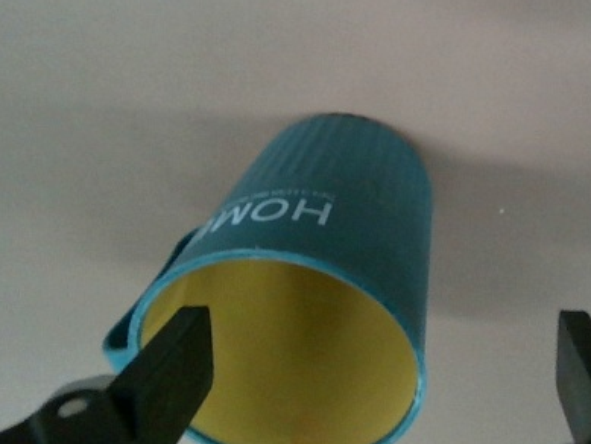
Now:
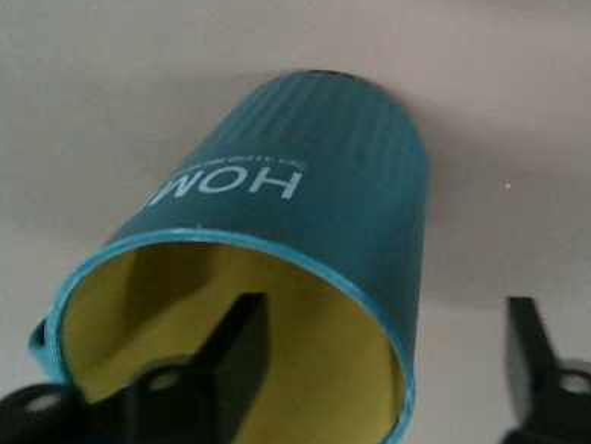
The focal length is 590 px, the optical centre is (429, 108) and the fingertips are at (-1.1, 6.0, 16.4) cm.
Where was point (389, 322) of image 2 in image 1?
[405, 321]
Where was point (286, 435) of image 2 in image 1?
[318, 422]
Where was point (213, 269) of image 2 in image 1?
[270, 282]
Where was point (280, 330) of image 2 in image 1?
[315, 333]
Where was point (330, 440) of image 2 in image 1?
[356, 424]
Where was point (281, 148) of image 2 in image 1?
[313, 183]
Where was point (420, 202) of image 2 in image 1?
[427, 225]
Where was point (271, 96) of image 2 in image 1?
[299, 138]
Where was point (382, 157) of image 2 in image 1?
[395, 189]
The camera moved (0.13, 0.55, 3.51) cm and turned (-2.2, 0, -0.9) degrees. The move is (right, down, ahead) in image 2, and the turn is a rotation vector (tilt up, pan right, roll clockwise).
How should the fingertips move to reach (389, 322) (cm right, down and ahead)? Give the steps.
In image 1: (405, 321)
Lens distortion: small
With the camera's turn undone = (405, 321) rotated by (2.2, 0, 0.9) degrees = (402, 295)
Disparity in y = 295 - 322 = -27 px
Pixels from centre = 295 - 108 = 187 px
Depth = (focal length · move down - pixels from centre · move ahead) / disparity = (590 · 0.55 - 187 · 3.51) / (-27) = (324.5 - 656.37) / (-27) = -331.87 / (-27) = 12.3 cm
Right of the camera = (x - centre x) · depth / focal length = (389 - 429) · 12.3 / 590 = -0.8 cm
Down from the camera = (y - centre y) · depth / focal length = (322 - 108) · 12.3 / 590 = 4.5 cm
From the fingertips = (right, down, depth) - fingertips = (-0.8, 4.5, 12.3) - (-1.1, 6.0, 16.4) = (0.3, -1.5, -4.1) cm
Would the fingertips close on that exact spot? no
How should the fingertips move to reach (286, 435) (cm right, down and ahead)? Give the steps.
In image 1: (318, 422)
Lens distortion: small
With the camera's turn undone = (318, 422) rotated by (2.2, 0, 0.9) degrees = (315, 392)
Disparity in y = 392 - 435 = -43 px
Pixels from centre = 392 - 108 = 284 px
Depth = (focal length · move down - pixels from centre · move ahead) / disparity = (590 · 0.55 - 284 · 3.51) / (-43) = (324.5 - 996.84) / (-43) = -672.34 / (-43) = 15.6 cm
Right of the camera = (x - centre x) · depth / focal length = (286 - 429) · 15.6 / 590 = -3.8 cm
Down from the camera = (y - centre y) · depth / focal length = (435 - 108) · 15.6 / 590 = 8.6 cm
From the fingertips = (right, down, depth) - fingertips = (-3.8, 8.6, 15.6) - (-1.1, 6.0, 16.4) = (-2.7, 2.6, -0.8) cm
Would the fingertips close on that exact spot? no
